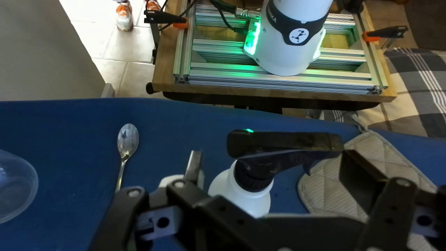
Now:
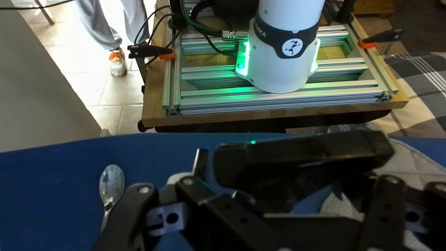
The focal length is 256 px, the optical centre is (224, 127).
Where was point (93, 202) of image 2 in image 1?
[112, 154]
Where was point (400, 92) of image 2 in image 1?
[390, 88]
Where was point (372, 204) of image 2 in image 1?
on the gripper
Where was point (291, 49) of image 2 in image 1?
[297, 37]
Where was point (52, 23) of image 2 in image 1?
out of view
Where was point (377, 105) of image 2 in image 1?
[367, 97]
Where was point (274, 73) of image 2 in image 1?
[278, 56]
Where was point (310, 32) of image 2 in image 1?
[317, 24]
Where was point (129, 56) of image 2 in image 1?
[145, 20]
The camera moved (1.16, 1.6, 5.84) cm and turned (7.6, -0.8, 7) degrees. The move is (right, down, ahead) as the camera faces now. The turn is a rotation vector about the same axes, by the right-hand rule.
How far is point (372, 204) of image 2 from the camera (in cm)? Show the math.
In image 1: it moves with the camera, so can't triangulate
Depth by eye: about 9.4 cm
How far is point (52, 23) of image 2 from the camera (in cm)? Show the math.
In image 1: out of view, so can't triangulate
Depth by eye: about 211.6 cm
